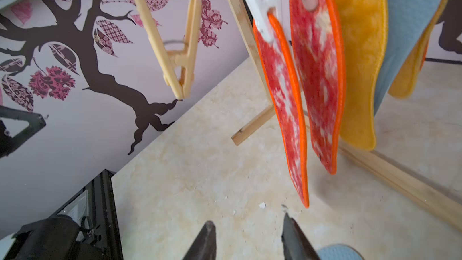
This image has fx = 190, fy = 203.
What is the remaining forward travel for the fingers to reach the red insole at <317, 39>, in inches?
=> Around 4.4 in
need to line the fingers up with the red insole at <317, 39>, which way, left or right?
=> Right
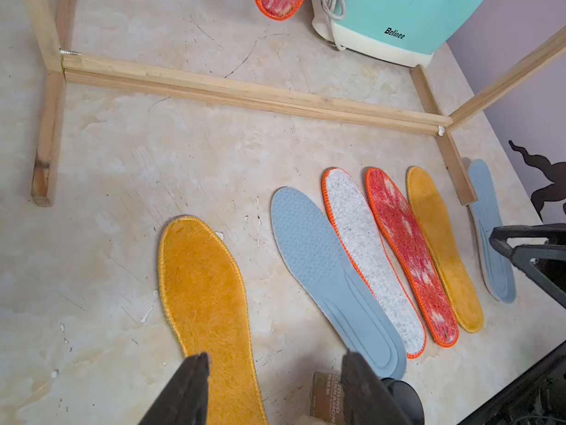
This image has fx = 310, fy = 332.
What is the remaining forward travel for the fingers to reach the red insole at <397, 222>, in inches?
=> Around 12.7 in
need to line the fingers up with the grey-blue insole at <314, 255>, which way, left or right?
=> Right
